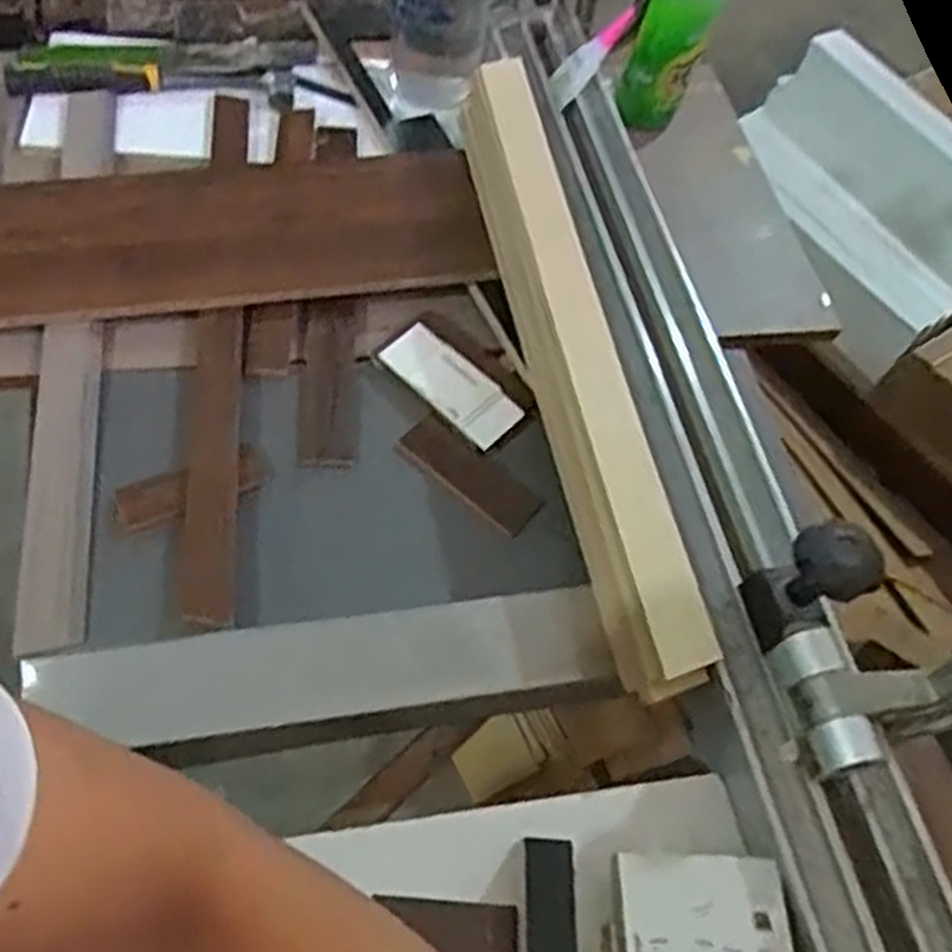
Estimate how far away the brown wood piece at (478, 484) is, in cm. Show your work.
Edges: (410, 428), (531, 522)
Real span ≈ 12.1 cm
Span in the image = sqrt((531 - 410)^2 + (522 - 428)^2) = 153 px
Focal length ≈ 940 px
Distance = focal length * real span / span in the image = 940 * 12.1 / 153 = 74.3 cm
